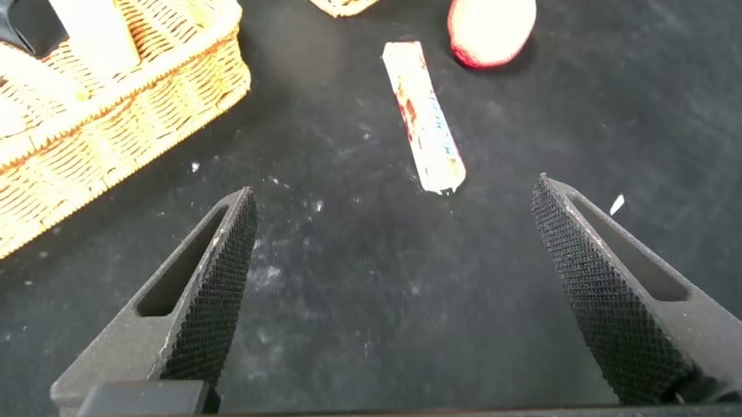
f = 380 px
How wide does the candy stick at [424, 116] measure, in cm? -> 2.8 centimetres.
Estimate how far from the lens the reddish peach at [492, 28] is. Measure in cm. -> 28.6 centimetres.
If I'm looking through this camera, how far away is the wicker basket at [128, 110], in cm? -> 21.8 centimetres.
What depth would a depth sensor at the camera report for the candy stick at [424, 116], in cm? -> 27.9 centimetres.
